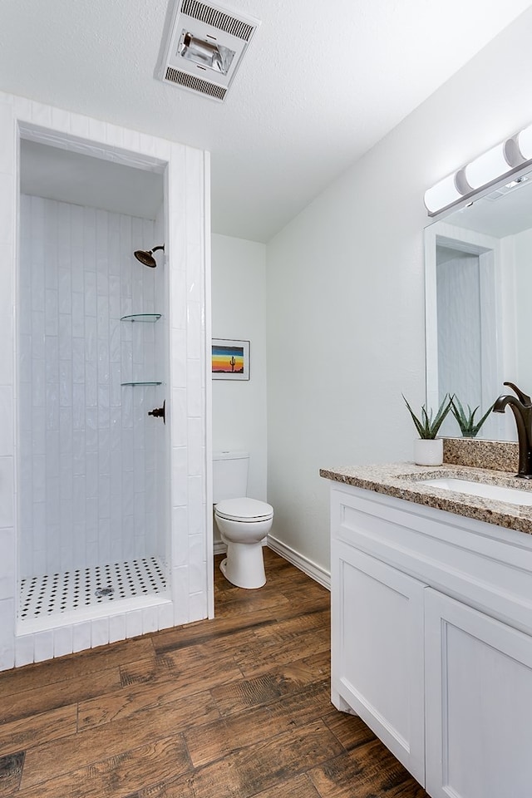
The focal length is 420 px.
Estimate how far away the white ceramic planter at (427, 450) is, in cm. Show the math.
Endpoints: (414, 452), (443, 452)
Actual size ~ 11.2 cm
Size in pixels = 443 - 414 = 29 px
Depth = focal length * actual size / size in pixels = 420 * 11.2 / 29 = 162.2 cm
